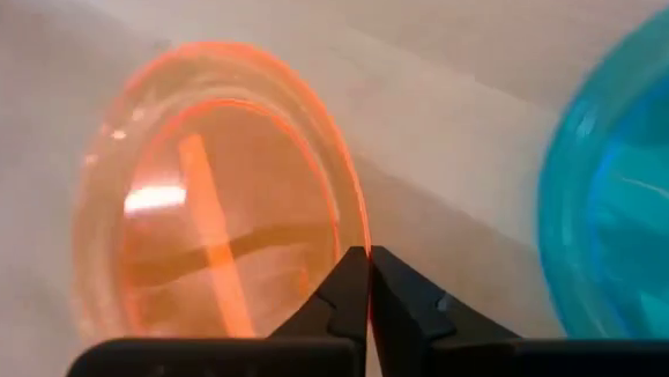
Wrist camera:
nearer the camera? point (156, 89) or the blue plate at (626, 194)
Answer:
the blue plate at (626, 194)
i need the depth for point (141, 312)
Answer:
16.6 centimeters
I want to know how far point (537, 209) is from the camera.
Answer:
12.9 centimeters
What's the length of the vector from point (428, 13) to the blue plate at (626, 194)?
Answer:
9.7 centimeters
